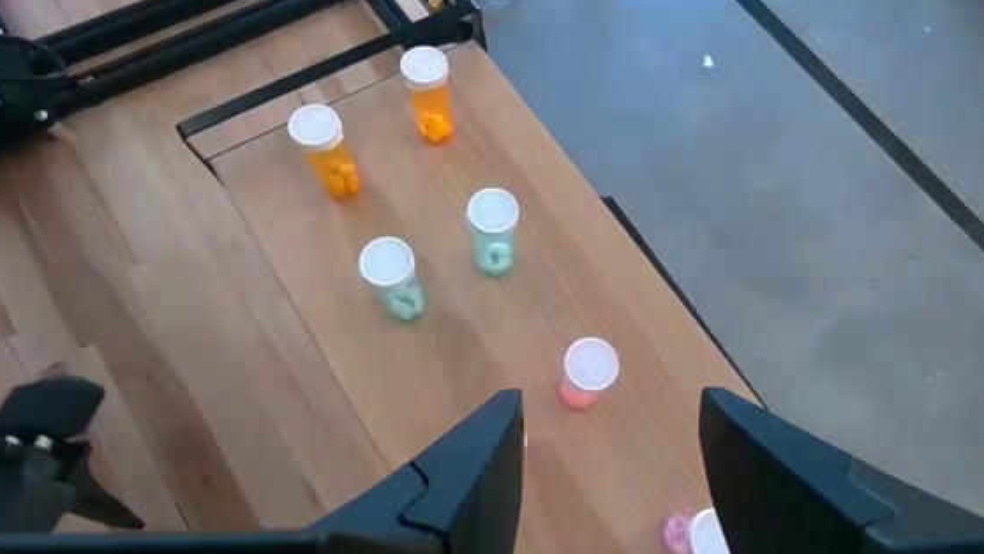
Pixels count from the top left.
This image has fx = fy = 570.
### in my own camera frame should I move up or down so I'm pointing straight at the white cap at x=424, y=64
Up.

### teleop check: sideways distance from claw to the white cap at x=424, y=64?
9.2 cm left.

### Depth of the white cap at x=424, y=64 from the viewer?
32.2 cm.

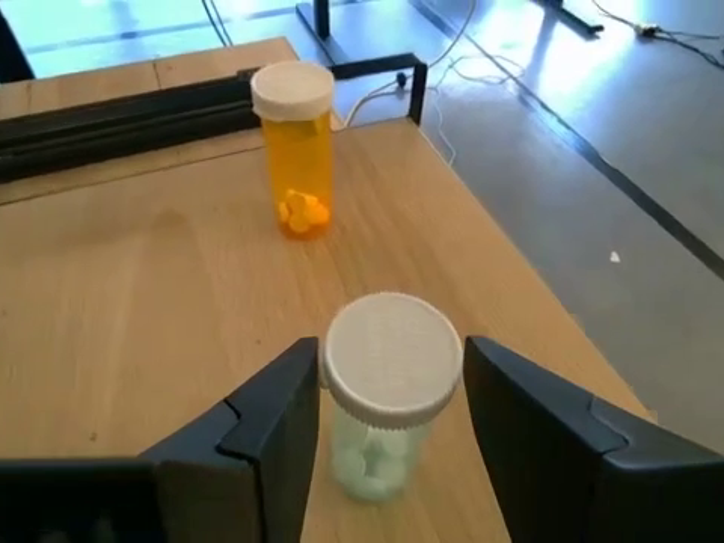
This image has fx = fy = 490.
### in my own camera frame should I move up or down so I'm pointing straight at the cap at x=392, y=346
Up.

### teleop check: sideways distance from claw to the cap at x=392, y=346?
0.3 cm left.

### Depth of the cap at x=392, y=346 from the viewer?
9.2 cm.

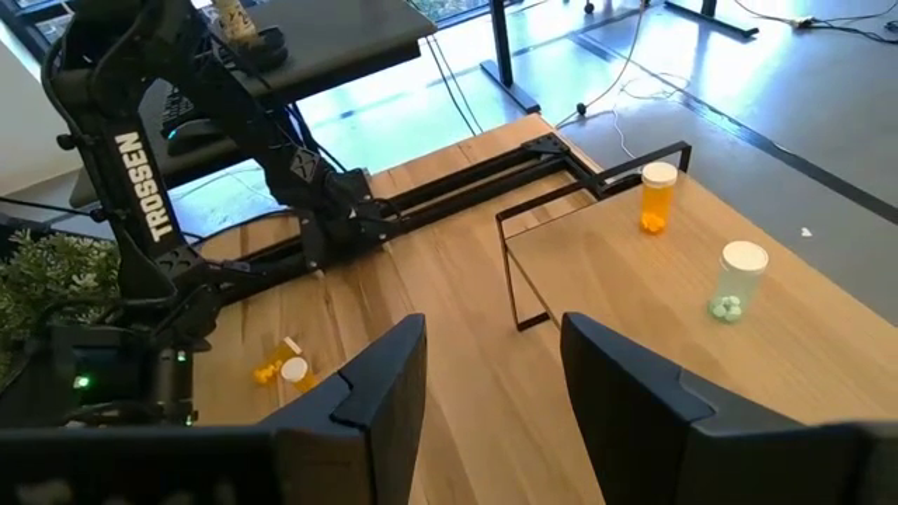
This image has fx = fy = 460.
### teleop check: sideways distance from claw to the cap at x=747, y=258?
17.8 cm right.

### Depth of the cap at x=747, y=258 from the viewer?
29.5 cm.

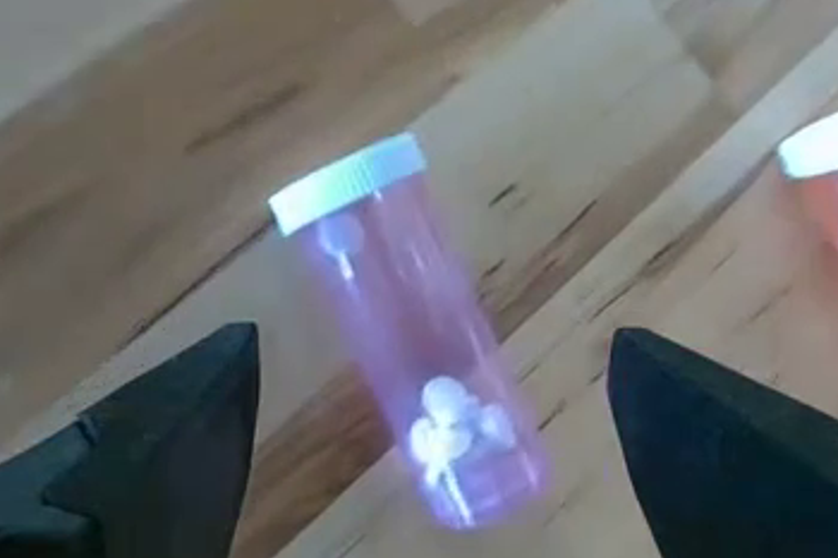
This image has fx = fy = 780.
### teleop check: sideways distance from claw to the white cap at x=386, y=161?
0.9 cm left.

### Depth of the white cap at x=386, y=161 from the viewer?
12.6 cm.

